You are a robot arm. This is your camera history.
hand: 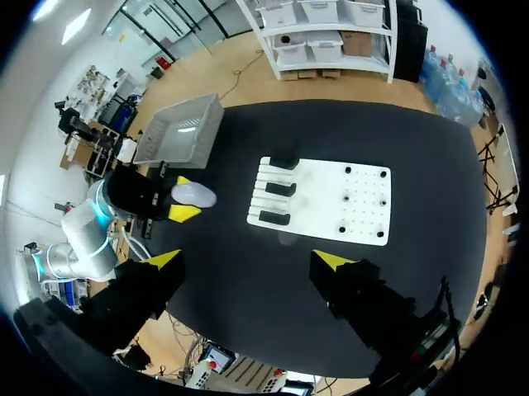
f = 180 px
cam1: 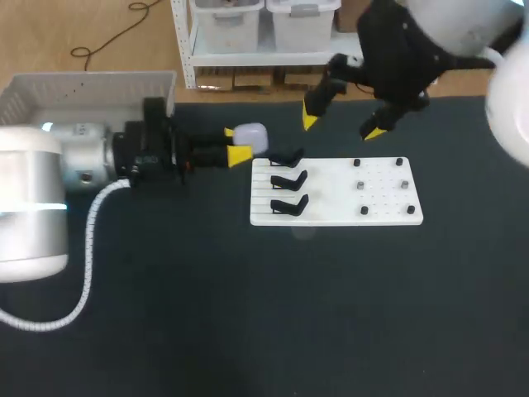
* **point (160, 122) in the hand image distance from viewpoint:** 611 millimetres.
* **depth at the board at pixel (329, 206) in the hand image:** 315 millimetres.
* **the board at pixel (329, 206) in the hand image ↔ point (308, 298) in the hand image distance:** 186 millimetres.
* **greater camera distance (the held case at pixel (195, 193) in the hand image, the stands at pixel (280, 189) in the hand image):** The stands.
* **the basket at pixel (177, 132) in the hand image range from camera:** 591 millimetres.
